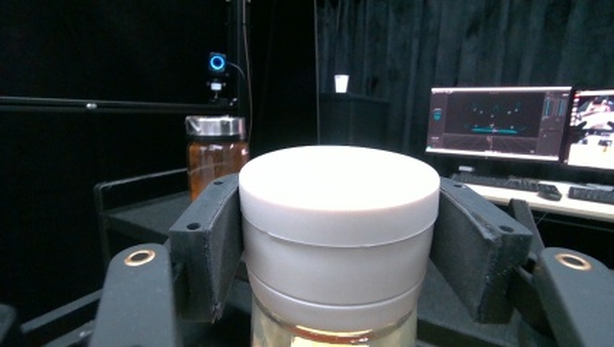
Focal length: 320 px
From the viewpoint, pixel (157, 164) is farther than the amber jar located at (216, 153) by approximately 0.932 meters.
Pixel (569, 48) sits 1.387 meters from the camera.
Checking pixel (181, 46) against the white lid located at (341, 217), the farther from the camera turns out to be pixel (181, 46).
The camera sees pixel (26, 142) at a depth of 0.843 meters.
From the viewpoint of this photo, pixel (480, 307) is 0.071 meters away.
